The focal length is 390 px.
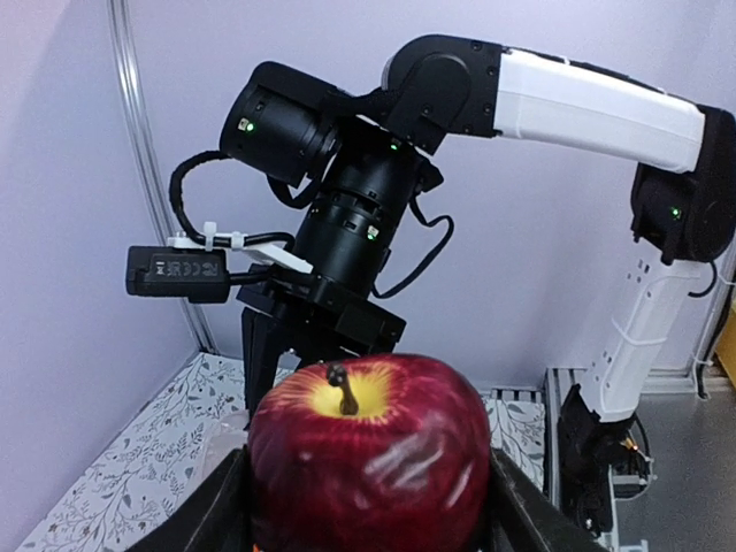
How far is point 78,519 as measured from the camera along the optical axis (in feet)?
1.366

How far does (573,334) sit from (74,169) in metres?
0.891

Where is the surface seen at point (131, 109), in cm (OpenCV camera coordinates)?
(-44.8, -31.0, 62.0)

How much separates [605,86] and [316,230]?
0.209m

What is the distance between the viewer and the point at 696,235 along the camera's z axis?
0.231 meters

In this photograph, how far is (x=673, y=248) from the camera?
25.3 cm

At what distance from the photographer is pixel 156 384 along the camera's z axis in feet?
2.363

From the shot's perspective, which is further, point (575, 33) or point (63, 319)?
point (63, 319)

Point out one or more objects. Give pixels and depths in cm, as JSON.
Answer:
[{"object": "red toy apple", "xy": [366, 454], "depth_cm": 7.1}]

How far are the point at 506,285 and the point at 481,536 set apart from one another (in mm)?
548

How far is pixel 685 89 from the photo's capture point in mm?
374

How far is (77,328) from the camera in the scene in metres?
0.546

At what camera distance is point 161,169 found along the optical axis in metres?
0.686

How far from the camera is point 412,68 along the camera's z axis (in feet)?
0.646

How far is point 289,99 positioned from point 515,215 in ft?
1.362

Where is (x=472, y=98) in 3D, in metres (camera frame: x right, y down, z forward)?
(0.062, -0.099, 0.205)

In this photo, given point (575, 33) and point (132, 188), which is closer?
point (575, 33)

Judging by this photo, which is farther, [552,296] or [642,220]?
[552,296]
